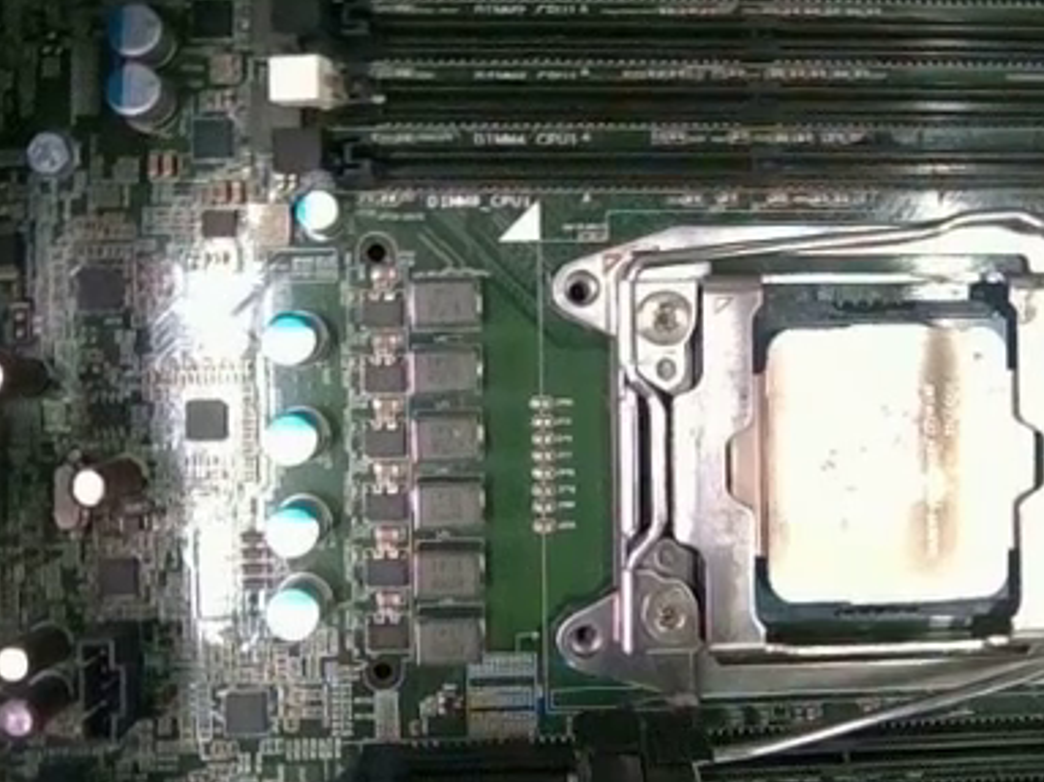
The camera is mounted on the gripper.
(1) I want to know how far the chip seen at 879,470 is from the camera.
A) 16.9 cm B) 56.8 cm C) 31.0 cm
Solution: A)
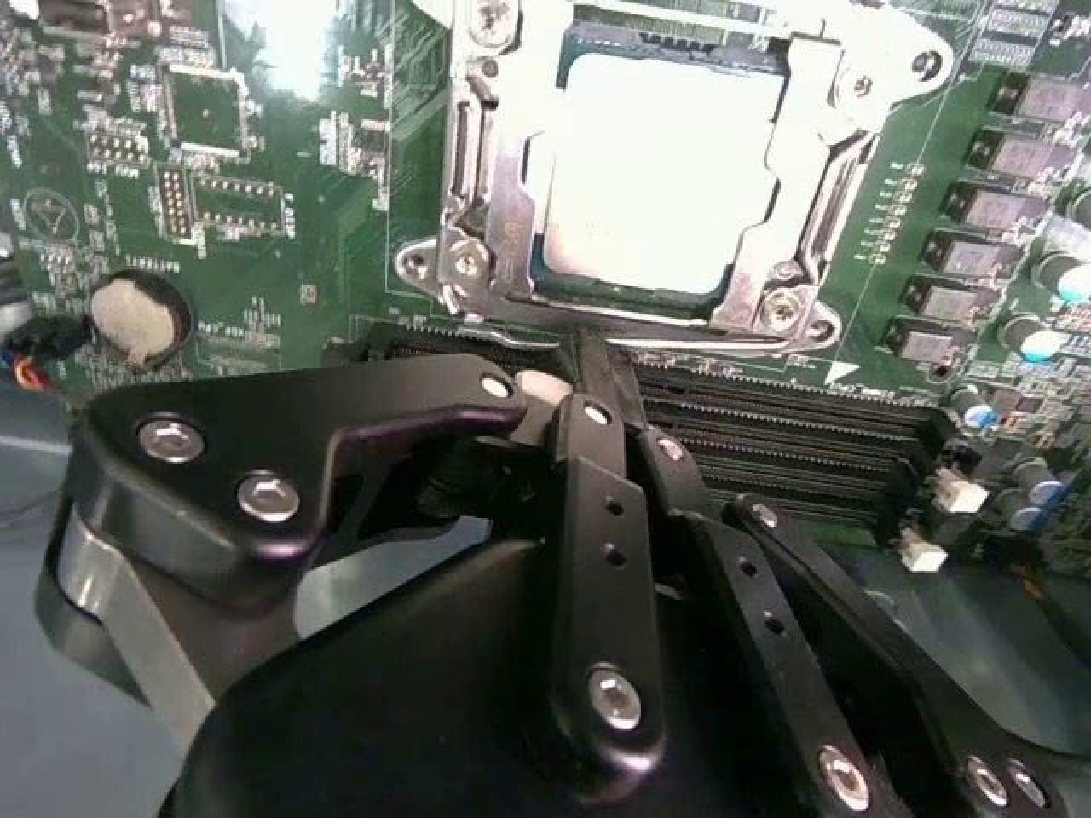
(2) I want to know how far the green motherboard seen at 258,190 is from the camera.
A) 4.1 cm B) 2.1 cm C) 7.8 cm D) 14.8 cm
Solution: D)
